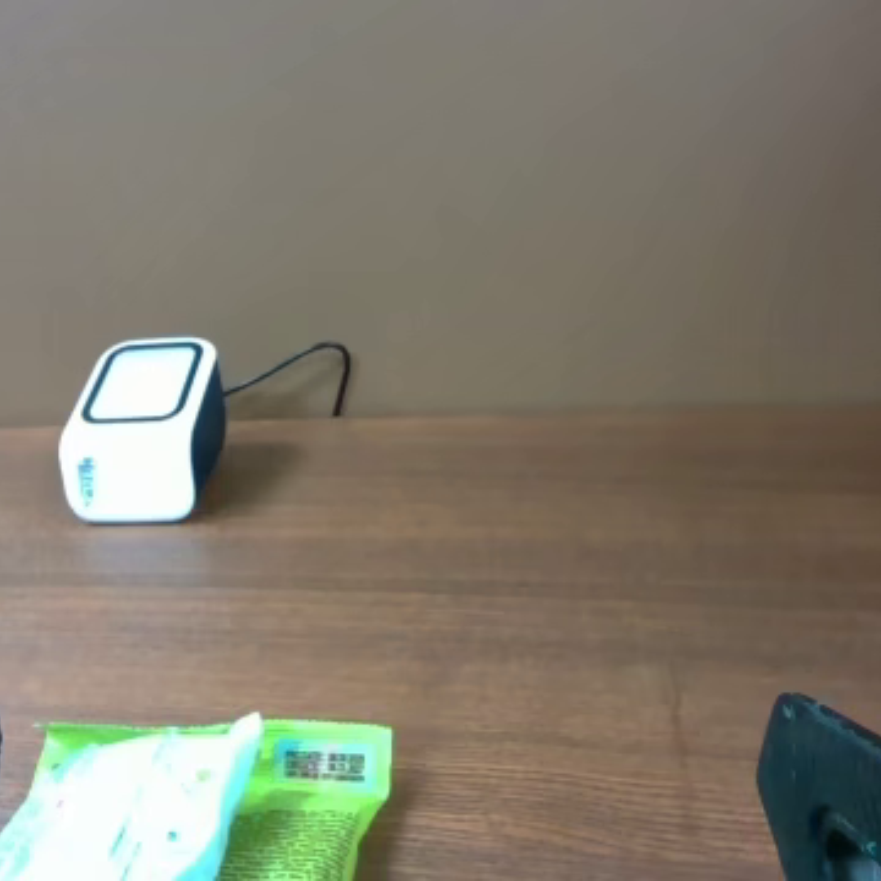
Prompt: on the wrist cam picture how far up or down is the mint-green packet from where the fingers aim
Answer in mm. A rough figure will do. Tell me briefly.
Response: A correction of 170 mm down.

Prompt: Give the horizontal offset in the image from the fingertips to the mint-green packet. Answer in mm. A rough figure will do. Tell me briefly.
Response: My estimate is 23 mm left.

Prompt: What is the distance between the camera and the mint-green packet in mm? A rough figure will do. Tell me briefly.
Response: It's roughly 295 mm from the lens.

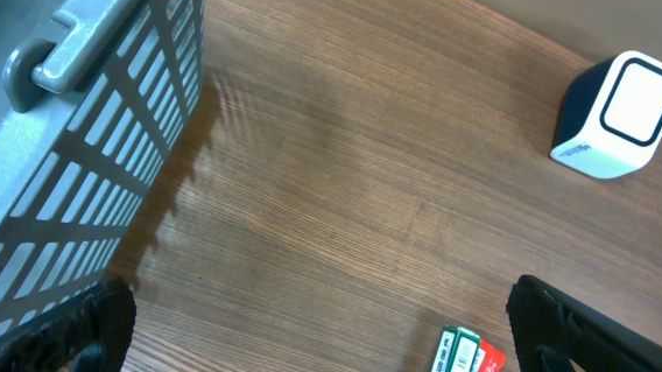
Prompt: on the wrist cam picture how far up or down is the green packet from where the fingers aim
Answer in mm. A rough figure will do. Tell me briefly.
Response: A correction of 246 mm down.

Prompt: Give the horizontal offset in the image from the fingertips to the green packet. Answer in mm. A rough figure will do. Tell me briefly.
Response: My estimate is 136 mm right.

Prompt: What is the distance between the camera and the green packet in mm? A rough figure will do. Tell me briefly.
Response: It's roughly 368 mm from the lens.

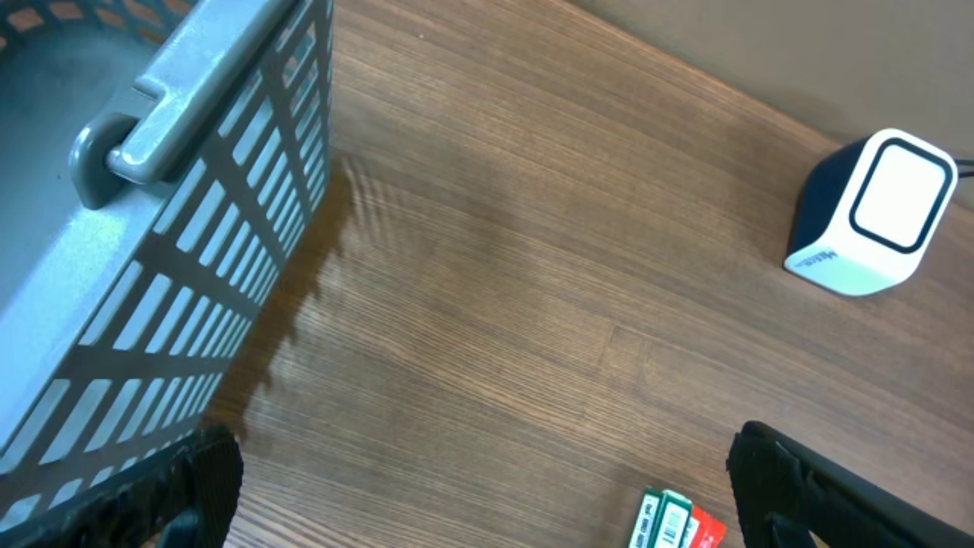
Prompt: on the wrist cam picture how far up or down is the grey slatted plastic basket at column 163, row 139 from where the fingers aim
Answer in mm. A rough figure will do. Tell me briefly.
Response: A correction of 50 mm up.

Prompt: Give the horizontal offset in the image from the fingertips to the grey slatted plastic basket. Answer in mm. A rough figure will do. Tell me briefly.
Response: My estimate is 76 mm left.

Prompt: What is the distance between the camera and the grey slatted plastic basket in mm? A rough figure will do. Tell me briefly.
Response: It's roughly 117 mm from the lens.

